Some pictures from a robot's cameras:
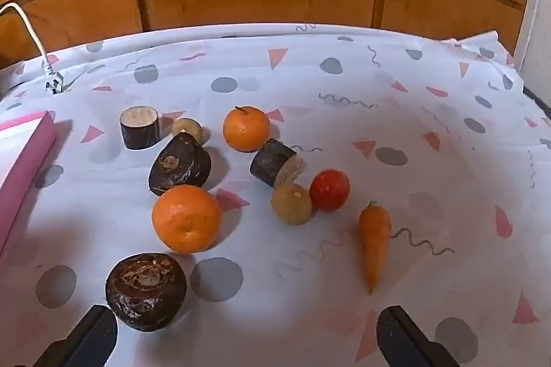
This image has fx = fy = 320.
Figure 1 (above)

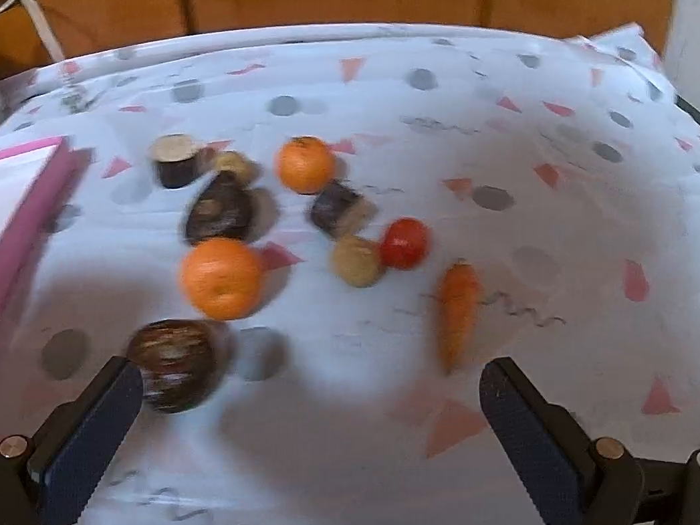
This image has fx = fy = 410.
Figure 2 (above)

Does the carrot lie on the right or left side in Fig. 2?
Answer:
right
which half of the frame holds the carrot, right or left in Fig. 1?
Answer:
right
